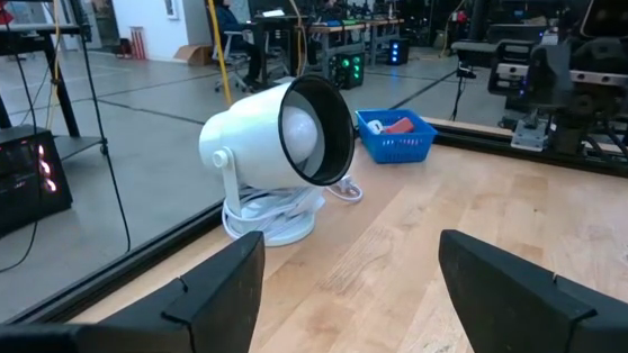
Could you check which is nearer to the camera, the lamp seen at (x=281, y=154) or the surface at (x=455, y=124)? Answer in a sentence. Of the lamp seen at (x=281, y=154) and the surface at (x=455, y=124), the lower depth value goes to the lamp seen at (x=281, y=154).
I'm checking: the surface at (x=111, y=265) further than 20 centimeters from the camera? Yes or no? Yes
